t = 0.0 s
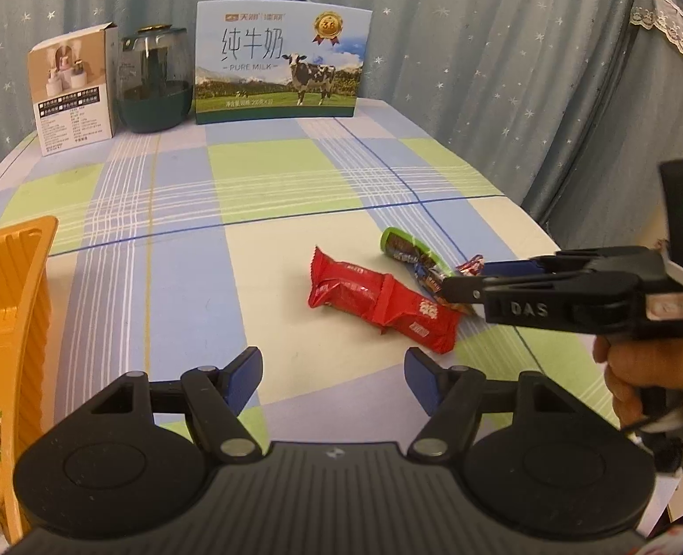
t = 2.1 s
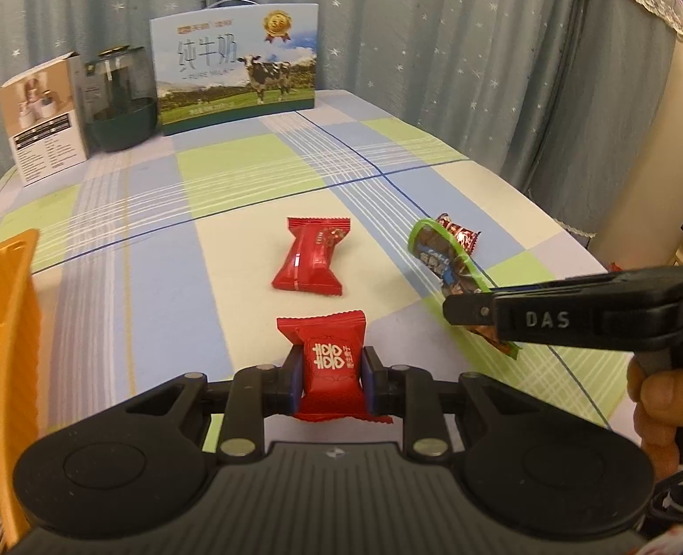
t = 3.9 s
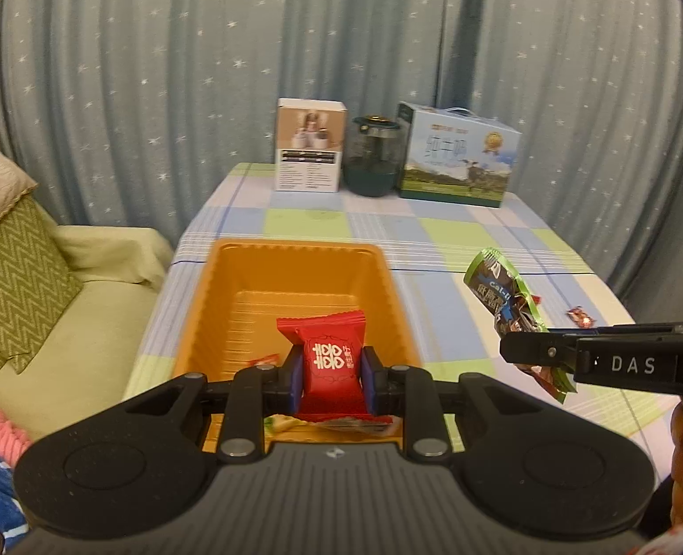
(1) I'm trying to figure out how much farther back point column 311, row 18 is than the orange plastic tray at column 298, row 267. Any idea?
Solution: 20.6 cm
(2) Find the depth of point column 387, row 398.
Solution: 9.9 cm
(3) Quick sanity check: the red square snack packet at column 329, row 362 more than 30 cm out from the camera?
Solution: no
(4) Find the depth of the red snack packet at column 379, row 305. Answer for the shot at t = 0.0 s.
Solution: 22.7 cm
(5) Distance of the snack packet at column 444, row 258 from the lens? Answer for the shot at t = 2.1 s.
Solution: 21.5 cm
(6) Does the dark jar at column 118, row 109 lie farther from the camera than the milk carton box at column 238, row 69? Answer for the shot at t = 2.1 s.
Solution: no
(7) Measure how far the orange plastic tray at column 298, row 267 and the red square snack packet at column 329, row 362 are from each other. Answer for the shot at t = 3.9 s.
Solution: 28.2 cm
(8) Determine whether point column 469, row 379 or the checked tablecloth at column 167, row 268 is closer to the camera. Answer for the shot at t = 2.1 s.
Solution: point column 469, row 379
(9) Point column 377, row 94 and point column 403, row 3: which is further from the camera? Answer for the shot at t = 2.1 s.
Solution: point column 377, row 94
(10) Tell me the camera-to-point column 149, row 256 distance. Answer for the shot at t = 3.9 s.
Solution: 80.9 cm
